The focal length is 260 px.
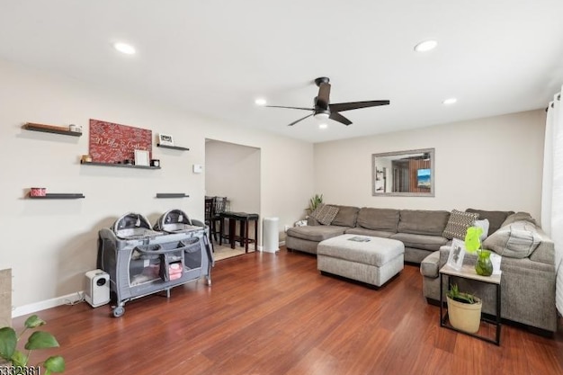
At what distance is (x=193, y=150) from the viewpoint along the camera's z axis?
13.3 ft

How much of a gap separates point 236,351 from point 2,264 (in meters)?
2.43

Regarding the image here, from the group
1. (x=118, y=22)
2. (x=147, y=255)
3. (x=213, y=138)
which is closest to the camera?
(x=118, y=22)

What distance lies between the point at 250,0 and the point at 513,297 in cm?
330

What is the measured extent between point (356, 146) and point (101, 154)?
4847mm

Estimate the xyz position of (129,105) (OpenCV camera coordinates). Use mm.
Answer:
(-1992, -1069, 3354)

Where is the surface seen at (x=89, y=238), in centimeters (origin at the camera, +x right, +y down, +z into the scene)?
(-226, 60, 302)

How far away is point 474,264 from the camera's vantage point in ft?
8.39

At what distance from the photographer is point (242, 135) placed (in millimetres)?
4820

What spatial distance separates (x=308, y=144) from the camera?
21.4 ft

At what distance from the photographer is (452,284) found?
8.65 ft

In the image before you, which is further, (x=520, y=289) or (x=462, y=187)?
(x=462, y=187)

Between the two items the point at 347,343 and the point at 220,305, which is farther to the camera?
the point at 220,305

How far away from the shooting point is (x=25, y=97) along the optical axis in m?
2.62

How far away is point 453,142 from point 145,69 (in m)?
5.02

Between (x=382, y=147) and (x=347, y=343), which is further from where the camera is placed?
(x=382, y=147)

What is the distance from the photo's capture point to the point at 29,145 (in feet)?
8.67

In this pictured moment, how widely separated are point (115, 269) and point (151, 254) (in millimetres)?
353

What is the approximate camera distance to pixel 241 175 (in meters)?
5.56

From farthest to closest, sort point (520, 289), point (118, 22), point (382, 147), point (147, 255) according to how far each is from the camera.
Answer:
point (382, 147) > point (147, 255) > point (520, 289) > point (118, 22)

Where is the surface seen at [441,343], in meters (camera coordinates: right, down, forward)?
(1.33, 1.30, 2.15)

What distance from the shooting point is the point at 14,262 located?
2555mm

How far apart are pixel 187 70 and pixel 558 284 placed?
391cm
